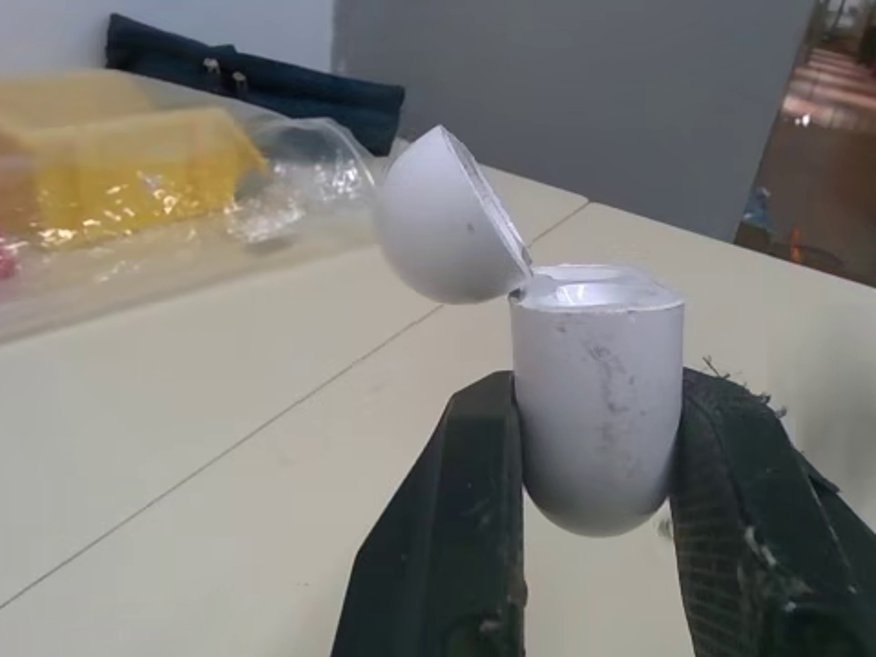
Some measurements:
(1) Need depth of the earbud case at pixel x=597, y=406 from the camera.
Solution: about 78 millimeters
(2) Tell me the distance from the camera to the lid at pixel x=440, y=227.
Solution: about 88 millimeters
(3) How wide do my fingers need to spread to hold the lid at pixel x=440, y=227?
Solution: about 16 millimeters
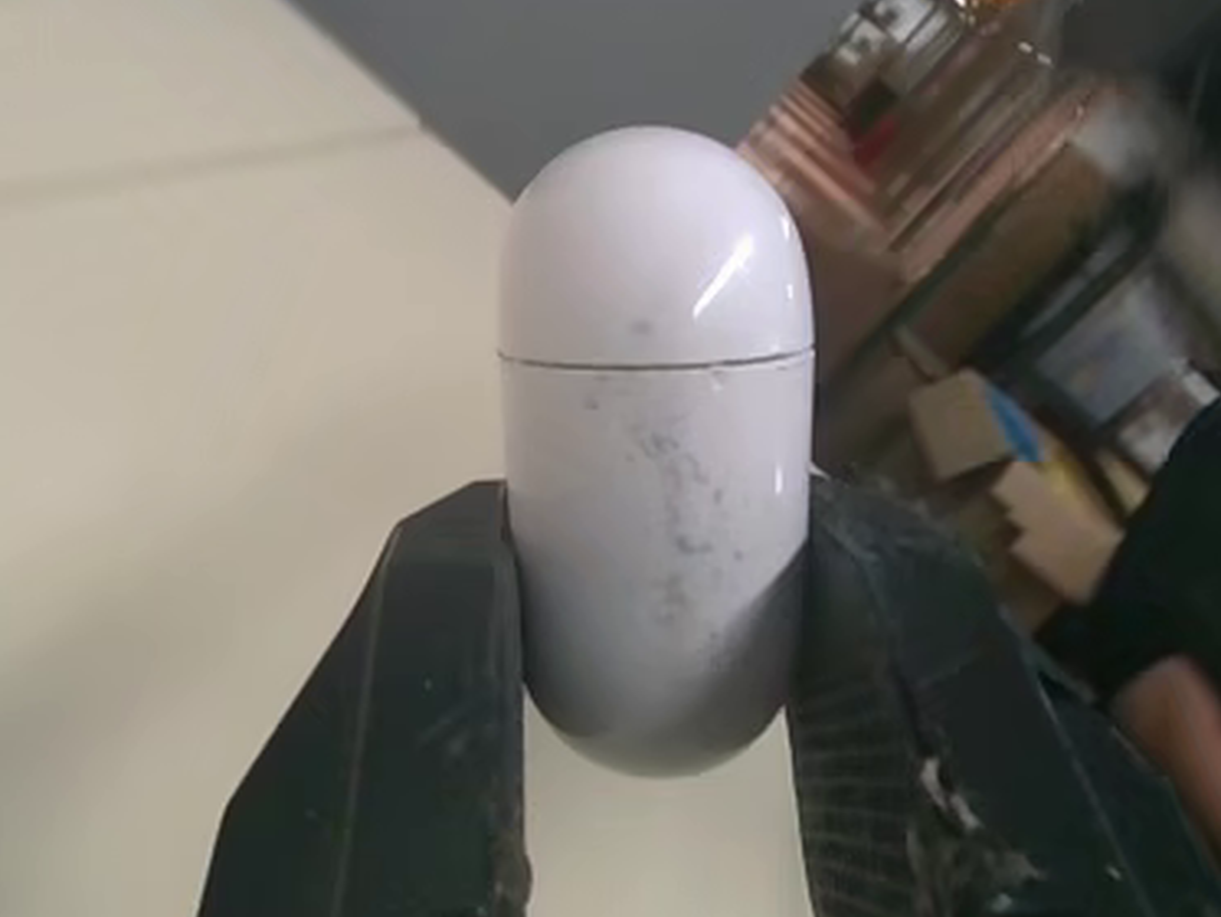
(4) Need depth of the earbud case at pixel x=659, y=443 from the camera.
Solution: about 78 millimeters
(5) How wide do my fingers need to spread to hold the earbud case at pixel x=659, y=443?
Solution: about 20 millimeters
